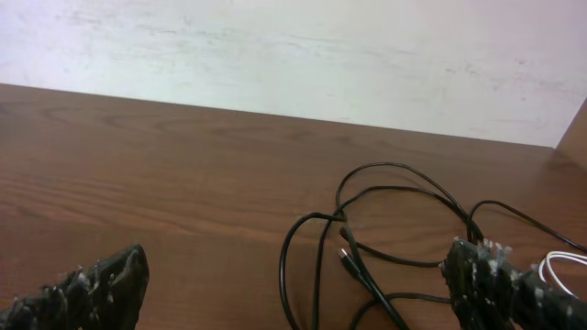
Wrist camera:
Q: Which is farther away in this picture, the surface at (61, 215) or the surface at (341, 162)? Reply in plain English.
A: Of the pair the surface at (61, 215) and the surface at (341, 162), the one farther out is the surface at (341, 162).
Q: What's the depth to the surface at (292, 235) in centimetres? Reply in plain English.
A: The estimated depth of the surface at (292, 235) from the camera is 32.0cm.
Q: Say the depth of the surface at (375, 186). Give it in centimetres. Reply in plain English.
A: From where the picture was taken, the surface at (375, 186) is about 42.8cm away.
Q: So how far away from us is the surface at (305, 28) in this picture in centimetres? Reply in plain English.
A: The surface at (305, 28) lies at roughly 51.4cm from the camera.
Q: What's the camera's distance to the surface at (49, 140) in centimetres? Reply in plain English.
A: The depth of the surface at (49, 140) is 44.0cm.
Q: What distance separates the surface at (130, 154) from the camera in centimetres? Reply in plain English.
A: The estimated depth of the surface at (130, 154) from the camera is 43.3cm.
